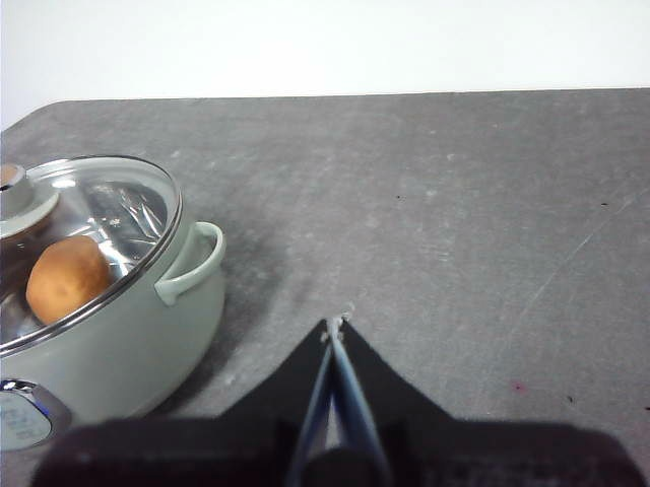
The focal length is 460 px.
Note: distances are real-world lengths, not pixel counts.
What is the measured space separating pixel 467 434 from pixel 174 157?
2.371 feet

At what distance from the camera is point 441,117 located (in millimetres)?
689

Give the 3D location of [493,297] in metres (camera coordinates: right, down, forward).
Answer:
(0.148, 0.052, 0.426)

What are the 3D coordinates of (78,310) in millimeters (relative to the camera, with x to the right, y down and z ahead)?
(-164, 44, 296)

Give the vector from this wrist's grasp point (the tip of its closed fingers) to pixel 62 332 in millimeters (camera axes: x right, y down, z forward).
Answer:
(-170, 31, 156)

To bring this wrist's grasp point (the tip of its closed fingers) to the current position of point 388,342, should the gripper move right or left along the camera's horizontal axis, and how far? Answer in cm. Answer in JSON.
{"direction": "right", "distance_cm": 4.9}

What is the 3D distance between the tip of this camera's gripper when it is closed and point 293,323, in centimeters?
31.1

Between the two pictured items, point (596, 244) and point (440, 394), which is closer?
point (440, 394)

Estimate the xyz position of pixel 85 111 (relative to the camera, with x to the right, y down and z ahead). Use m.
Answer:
(-0.486, -0.258, 0.904)

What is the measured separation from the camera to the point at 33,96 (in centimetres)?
97.7

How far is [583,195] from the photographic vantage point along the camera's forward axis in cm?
51.2

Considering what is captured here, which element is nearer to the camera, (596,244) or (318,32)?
(596,244)

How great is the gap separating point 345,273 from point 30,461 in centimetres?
31.4

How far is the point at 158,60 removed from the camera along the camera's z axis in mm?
842

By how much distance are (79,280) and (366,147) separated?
0.412 metres

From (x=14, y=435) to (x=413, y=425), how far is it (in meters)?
0.353

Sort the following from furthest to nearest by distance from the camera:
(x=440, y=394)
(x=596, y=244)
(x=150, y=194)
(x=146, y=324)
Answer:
(x=596, y=244) > (x=150, y=194) > (x=440, y=394) > (x=146, y=324)

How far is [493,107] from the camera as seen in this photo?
2.255 feet

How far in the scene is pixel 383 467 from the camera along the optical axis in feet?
0.233

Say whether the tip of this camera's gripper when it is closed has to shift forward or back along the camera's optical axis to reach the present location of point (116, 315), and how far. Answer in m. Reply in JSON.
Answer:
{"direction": "forward", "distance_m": 0.174}

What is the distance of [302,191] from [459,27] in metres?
0.347

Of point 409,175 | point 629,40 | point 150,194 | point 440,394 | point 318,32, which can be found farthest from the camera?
point 318,32

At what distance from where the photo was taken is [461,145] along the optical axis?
0.622 meters

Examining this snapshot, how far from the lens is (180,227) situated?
359 millimetres

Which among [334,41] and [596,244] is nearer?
[596,244]

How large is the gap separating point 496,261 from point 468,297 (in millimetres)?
57

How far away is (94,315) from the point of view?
297 mm
